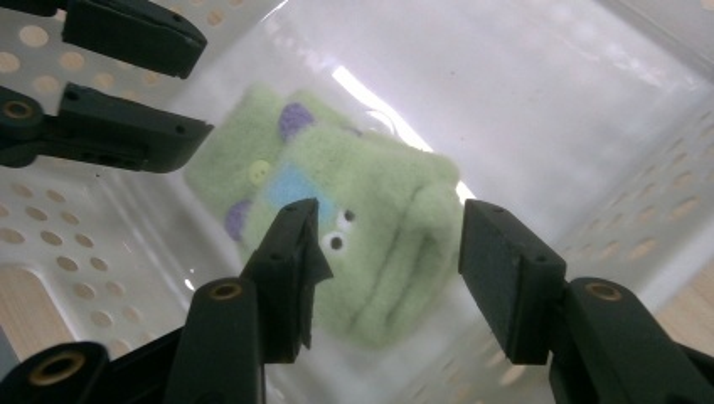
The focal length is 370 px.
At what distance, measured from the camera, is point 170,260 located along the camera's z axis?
0.189 meters

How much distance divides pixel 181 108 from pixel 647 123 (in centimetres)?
23.7

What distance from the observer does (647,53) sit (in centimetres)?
17.3

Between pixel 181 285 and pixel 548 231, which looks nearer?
pixel 548 231

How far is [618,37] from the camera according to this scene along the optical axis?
0.579 feet

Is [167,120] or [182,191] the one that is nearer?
[167,120]

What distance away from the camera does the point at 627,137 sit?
0.167m

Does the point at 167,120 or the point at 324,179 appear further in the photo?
the point at 324,179

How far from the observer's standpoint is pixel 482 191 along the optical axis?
17.2 cm

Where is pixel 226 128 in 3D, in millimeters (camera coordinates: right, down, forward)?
(-55, -31, 155)

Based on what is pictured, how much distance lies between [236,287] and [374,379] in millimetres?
119

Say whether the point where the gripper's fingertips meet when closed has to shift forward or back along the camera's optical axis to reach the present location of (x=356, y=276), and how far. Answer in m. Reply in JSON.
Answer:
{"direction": "forward", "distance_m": 0.019}

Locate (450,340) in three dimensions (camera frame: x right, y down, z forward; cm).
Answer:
(4.1, 6.1, 16.0)

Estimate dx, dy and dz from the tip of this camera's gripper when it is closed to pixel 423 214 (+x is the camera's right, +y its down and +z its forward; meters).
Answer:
(0.014, -0.002, 0.010)

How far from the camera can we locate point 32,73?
153 millimetres

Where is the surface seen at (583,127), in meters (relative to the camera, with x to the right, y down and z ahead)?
(0.107, -0.035, 0.171)

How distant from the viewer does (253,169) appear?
0.149 metres

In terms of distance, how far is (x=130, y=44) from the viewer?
0.426ft

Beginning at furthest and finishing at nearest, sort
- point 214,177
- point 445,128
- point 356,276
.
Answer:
point 445,128 → point 214,177 → point 356,276

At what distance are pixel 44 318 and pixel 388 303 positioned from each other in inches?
7.50

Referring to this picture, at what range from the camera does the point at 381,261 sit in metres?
0.129

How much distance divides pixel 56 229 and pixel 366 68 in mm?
167

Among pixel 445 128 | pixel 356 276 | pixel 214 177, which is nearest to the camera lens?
pixel 356 276

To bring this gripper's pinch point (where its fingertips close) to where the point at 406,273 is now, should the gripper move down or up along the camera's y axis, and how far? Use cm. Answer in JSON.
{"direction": "down", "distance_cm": 1.8}

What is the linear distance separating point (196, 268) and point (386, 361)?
0.105m

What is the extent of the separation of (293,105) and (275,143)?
1.7 centimetres

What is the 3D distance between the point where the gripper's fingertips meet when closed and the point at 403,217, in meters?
0.014
